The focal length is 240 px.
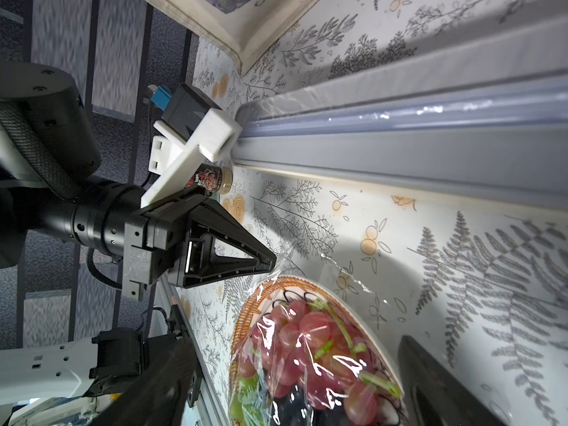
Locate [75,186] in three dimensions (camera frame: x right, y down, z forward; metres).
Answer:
(-0.158, -0.019, 0.186)

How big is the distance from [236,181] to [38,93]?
216 mm

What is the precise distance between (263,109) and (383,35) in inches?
4.00

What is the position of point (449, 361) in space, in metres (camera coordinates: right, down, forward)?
(0.091, 0.076, 0.128)

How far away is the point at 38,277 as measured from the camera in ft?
1.947

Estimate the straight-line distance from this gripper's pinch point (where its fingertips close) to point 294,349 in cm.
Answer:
7.4

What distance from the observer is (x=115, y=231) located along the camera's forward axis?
184 mm

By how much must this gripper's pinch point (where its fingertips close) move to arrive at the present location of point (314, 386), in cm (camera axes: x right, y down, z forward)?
(1.5, 4.7, 4.8)

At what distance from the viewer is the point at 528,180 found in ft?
0.216

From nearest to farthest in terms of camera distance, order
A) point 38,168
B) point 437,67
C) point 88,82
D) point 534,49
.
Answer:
point 534,49 → point 437,67 → point 38,168 → point 88,82

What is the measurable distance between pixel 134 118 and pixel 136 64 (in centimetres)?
11.3

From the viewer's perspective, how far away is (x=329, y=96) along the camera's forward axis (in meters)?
0.128

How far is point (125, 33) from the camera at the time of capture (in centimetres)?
55.1

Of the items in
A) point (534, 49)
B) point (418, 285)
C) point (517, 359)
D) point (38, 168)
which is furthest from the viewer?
point (38, 168)

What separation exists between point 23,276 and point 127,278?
2.159 feet

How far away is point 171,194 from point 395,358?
0.185 m

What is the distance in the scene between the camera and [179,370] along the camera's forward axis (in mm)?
86

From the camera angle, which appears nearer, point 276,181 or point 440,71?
point 440,71

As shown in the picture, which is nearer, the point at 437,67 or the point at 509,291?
the point at 437,67

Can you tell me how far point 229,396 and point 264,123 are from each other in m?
0.222

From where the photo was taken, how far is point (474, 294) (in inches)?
4.77

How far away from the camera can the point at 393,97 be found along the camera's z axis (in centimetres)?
9.9

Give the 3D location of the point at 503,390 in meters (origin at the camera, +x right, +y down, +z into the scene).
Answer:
(0.105, 0.079, 0.109)

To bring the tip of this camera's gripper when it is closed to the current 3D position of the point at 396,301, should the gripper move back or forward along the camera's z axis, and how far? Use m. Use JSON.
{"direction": "forward", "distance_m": 0.058}

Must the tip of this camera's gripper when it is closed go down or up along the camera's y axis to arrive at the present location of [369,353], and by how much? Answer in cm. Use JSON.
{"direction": "down", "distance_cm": 2.1}

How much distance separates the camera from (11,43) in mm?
476

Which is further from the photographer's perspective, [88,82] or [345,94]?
[88,82]
